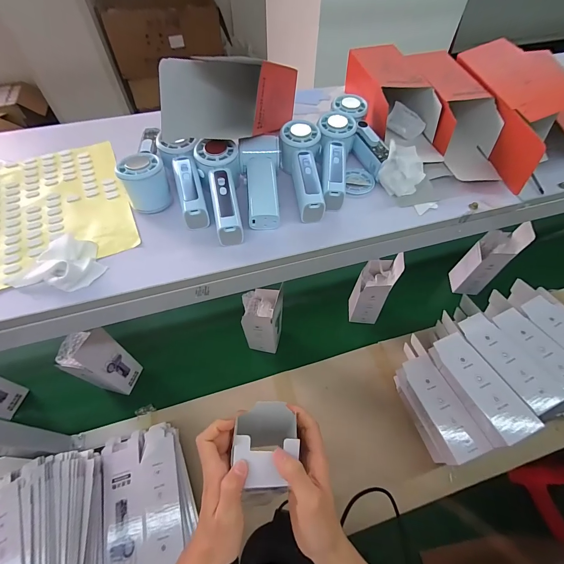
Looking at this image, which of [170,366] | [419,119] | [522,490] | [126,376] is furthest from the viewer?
[522,490]

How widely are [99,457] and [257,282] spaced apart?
0.500 metres

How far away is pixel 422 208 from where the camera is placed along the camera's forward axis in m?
0.429

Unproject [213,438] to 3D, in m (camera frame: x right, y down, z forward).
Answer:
(-0.076, 0.172, 0.333)

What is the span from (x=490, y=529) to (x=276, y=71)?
1.668 m

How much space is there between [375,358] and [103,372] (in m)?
0.627

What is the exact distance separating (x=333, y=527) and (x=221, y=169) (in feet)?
1.390

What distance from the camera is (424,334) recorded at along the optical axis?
785mm

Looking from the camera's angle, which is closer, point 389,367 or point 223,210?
point 223,210

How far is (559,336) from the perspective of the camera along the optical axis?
58.8cm

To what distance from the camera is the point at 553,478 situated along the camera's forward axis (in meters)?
1.071

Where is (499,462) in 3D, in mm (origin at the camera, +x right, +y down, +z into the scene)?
(468, 390, 652)

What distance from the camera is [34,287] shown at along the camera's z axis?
345mm

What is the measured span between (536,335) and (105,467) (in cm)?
88.4

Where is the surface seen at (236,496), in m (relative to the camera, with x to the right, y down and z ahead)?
(-0.044, 0.207, 0.292)

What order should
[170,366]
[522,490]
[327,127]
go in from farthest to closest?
[522,490]
[170,366]
[327,127]

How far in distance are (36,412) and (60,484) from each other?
25.1 cm

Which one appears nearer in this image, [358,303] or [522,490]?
[358,303]

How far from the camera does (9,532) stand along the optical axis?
50.1 centimetres

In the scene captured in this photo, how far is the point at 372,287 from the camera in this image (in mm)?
709

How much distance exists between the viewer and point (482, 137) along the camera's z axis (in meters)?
0.507

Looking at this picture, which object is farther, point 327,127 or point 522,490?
point 522,490

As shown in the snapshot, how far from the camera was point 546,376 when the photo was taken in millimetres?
537
